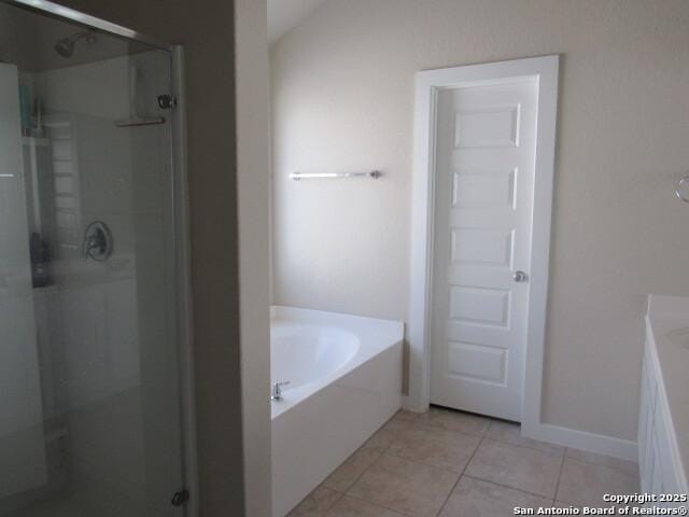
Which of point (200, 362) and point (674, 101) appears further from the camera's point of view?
point (674, 101)

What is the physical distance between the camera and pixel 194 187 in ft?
5.34

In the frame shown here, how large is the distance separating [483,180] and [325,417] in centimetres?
158

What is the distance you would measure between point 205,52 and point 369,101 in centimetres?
171

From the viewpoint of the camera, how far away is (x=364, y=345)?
298 cm

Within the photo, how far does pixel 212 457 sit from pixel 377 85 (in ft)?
7.51

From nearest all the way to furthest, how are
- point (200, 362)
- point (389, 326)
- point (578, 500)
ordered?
point (200, 362) → point (578, 500) → point (389, 326)

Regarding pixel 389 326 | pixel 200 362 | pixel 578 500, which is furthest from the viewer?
pixel 389 326

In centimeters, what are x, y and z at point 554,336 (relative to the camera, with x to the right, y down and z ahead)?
(113, 42, 273)

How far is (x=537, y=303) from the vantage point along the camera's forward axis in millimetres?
2730

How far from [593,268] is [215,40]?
6.88 ft

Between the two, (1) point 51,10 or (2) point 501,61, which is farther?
(2) point 501,61

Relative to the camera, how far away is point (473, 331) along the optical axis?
3053mm

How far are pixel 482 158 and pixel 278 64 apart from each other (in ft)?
4.95

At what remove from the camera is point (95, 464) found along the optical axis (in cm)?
187

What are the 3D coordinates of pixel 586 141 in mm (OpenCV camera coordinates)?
(1213, -586, 2551)

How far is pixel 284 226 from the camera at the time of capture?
11.6 ft

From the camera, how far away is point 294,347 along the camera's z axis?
3.28 meters

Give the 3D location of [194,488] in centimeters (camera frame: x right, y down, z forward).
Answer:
(-51, 79, 174)

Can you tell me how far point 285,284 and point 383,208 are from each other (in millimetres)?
935

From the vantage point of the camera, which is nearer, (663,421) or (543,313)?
(663,421)

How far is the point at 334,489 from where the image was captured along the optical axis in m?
2.36

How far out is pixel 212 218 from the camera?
1597mm
